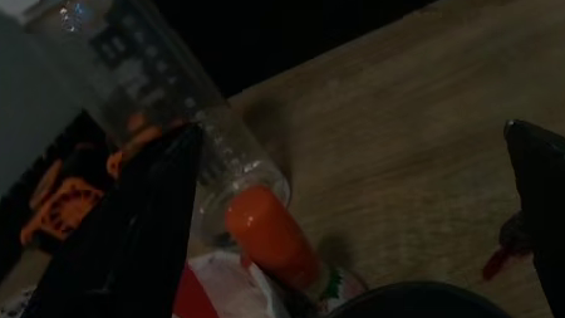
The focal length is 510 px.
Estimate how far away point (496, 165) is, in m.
0.31
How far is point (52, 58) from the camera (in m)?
0.32
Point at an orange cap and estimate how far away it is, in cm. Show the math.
Location: (260, 221)
Edge pixels: (238, 194), (308, 286)
Apparent size = √((308 − 238)² + (286 − 194)²) = 116 px
Physical size ≈ 5.7 cm
Depth = focal length × physical size ÷ apparent size = 510 × 5.7 ÷ 116 = 25.1 cm
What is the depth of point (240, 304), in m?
0.26
